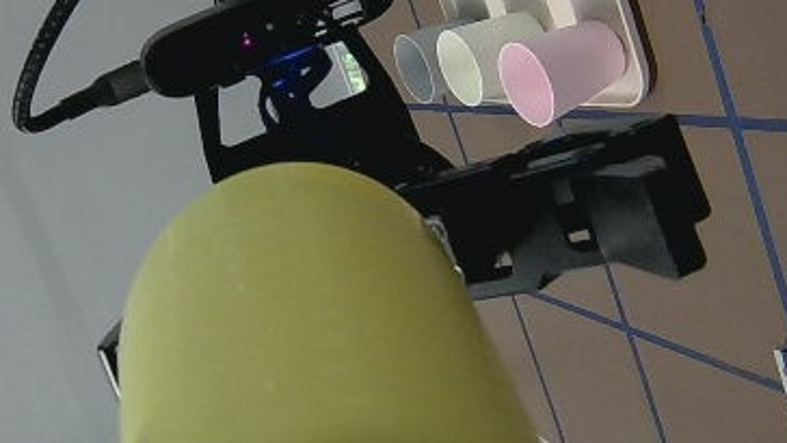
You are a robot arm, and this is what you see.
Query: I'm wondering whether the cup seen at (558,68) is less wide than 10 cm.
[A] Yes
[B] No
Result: [A] Yes
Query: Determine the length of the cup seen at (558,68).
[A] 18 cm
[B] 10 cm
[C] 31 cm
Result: [B] 10 cm
